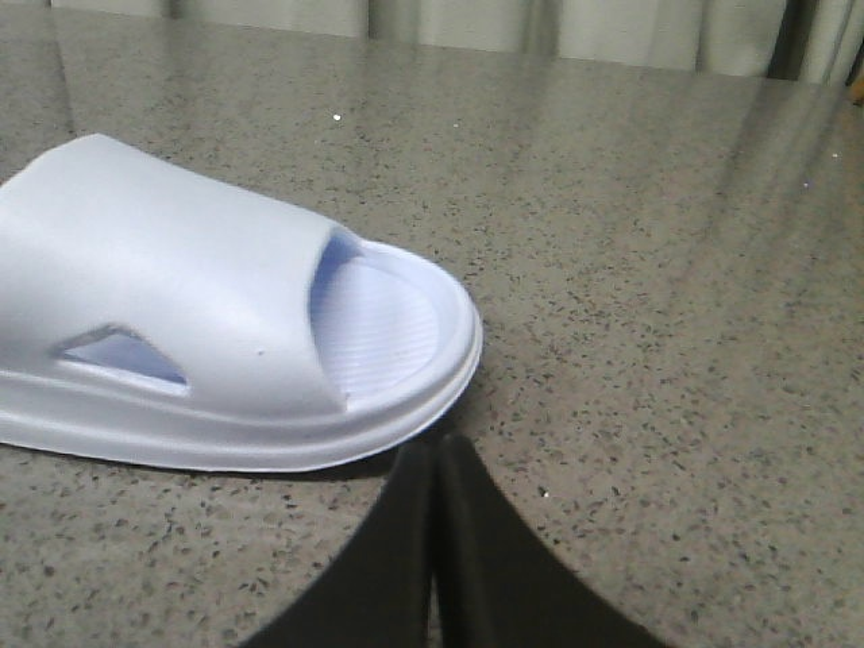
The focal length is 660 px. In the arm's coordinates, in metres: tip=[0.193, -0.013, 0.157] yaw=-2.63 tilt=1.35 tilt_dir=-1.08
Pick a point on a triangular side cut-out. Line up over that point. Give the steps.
Triangular side cut-out: at (123, 357)
Where the gripper would land: (425, 639)
Error right in the picture ≈ -0.078 m
Error up in the picture ≈ 0.057 m
Picture right, in the arm's axes = (cos(yaw), sin(yaw)) = (cos(-2.63), sin(-2.63)) = (-0.872, -0.490)
Picture up, in the arm's axes = (-sin(yaw), cos(yaw)) = (0.490, -0.872)
Move = error right × picture right + error up × picture up = -0.078 × (-0.872, -0.490) + 0.057 × (0.490, -0.872) = (0.096, -0.011) m
Goal = tip + move = (0.193, -0.013) + (0.096, -0.011) = (0.289, -0.024) m
Length of the move = √(0.096² + (-0.011)²) = 0.097 m
Lined up before the move (within 0.02 m)? 0.097 ≥ 0.02, so no
